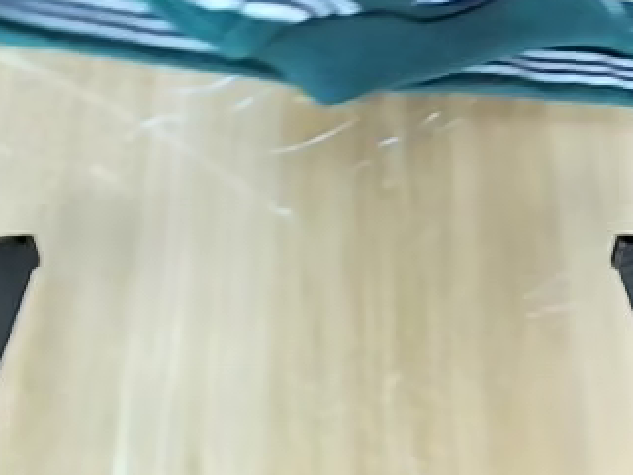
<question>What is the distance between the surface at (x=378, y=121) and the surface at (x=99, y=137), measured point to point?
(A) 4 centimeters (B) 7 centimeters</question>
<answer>B</answer>
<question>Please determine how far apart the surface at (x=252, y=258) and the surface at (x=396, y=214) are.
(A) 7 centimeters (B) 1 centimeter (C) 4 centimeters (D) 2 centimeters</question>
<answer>C</answer>
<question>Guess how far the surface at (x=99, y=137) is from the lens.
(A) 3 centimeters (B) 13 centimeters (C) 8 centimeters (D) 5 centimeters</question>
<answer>B</answer>
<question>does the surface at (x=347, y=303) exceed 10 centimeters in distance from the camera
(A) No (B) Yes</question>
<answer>B</answer>
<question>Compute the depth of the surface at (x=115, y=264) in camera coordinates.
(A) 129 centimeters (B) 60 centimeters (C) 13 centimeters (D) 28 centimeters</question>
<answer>C</answer>
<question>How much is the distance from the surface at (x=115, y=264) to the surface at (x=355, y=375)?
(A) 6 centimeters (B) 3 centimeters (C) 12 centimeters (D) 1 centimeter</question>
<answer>A</answer>
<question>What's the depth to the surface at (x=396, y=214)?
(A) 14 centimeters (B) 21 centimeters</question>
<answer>A</answer>
